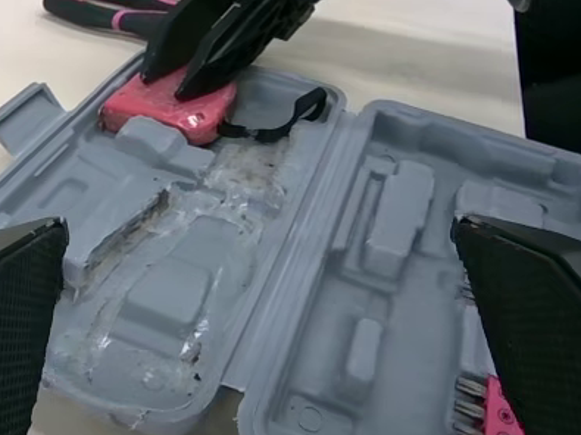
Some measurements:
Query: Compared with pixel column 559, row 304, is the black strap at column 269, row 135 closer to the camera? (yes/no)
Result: no
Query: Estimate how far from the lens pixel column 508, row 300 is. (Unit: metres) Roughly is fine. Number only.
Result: 0.09
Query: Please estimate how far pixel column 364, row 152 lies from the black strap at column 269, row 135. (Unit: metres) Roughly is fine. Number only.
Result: 0.05
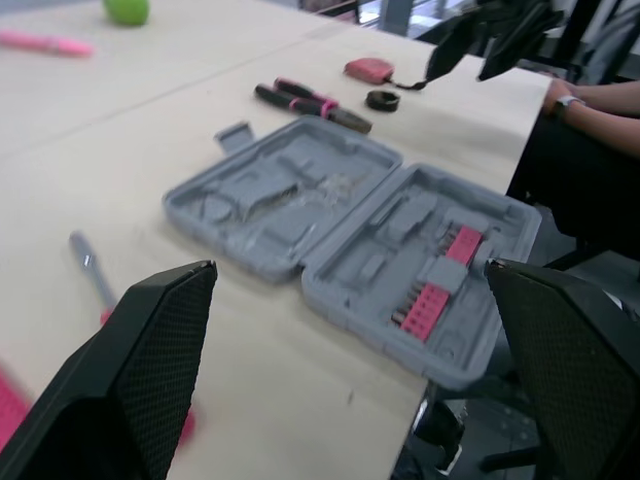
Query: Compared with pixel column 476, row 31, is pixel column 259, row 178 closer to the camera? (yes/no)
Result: yes
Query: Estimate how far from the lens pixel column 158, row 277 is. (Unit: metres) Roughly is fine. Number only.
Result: 0.08
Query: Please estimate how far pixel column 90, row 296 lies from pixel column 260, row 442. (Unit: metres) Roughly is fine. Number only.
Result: 0.14
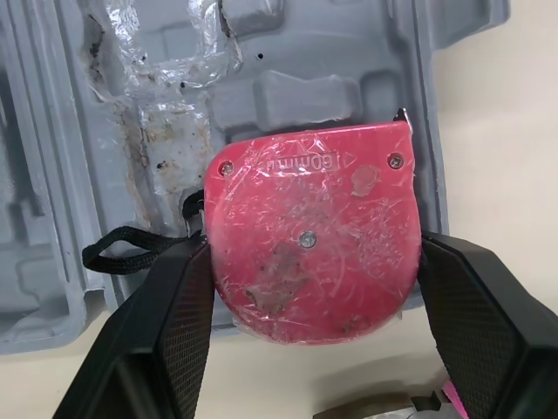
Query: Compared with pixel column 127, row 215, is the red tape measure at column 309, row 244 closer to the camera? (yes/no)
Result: yes
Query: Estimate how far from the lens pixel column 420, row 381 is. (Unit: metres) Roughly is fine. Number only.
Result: 0.14
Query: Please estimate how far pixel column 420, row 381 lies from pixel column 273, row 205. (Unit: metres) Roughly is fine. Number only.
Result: 0.11
